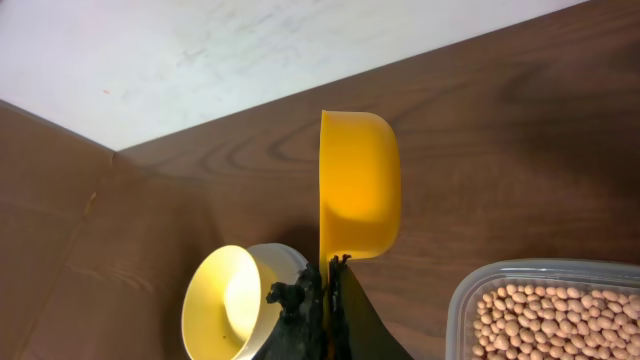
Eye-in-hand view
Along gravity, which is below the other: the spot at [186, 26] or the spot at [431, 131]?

the spot at [431, 131]

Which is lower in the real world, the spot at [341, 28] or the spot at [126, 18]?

the spot at [341, 28]

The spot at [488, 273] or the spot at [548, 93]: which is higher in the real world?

the spot at [488, 273]

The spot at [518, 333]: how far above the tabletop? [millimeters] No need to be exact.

55 mm

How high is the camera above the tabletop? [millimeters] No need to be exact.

314 mm

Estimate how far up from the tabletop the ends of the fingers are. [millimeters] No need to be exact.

232 mm

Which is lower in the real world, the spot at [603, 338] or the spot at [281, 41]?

the spot at [603, 338]

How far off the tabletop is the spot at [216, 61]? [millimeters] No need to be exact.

117 mm

